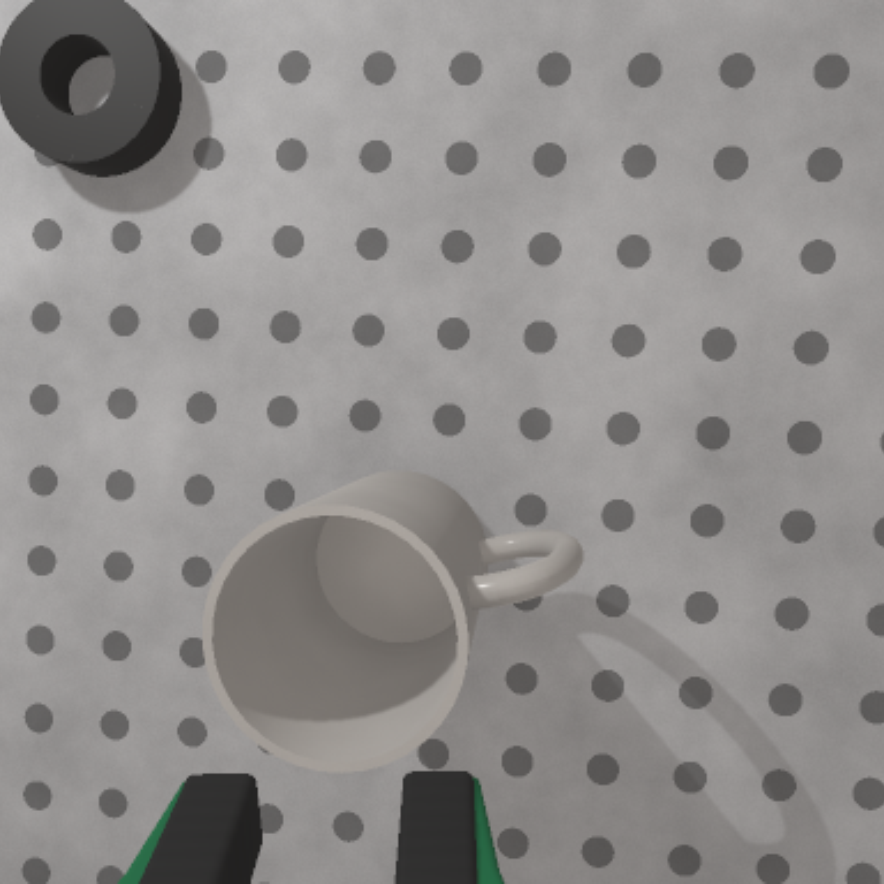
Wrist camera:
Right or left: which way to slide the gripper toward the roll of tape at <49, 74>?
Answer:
Left.
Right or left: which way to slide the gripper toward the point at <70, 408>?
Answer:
Left.
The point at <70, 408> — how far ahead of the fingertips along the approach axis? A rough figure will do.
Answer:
Approximately 23 centimetres.
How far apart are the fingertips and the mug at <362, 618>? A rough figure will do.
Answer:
Approximately 21 centimetres.
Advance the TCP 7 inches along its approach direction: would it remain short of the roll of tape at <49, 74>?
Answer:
Yes.
